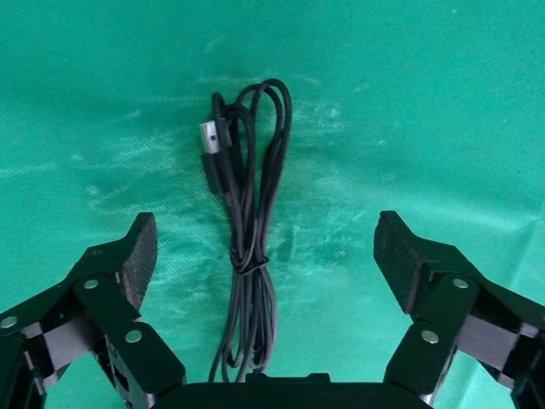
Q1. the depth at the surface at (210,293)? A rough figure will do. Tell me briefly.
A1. Looks like 183 mm.

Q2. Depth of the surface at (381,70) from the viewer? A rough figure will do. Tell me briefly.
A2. I'd say 176 mm.

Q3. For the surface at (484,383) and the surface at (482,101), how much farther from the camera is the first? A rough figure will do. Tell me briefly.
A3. It's 62 mm deeper.

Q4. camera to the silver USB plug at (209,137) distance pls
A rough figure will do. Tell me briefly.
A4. Its depth is about 152 mm.

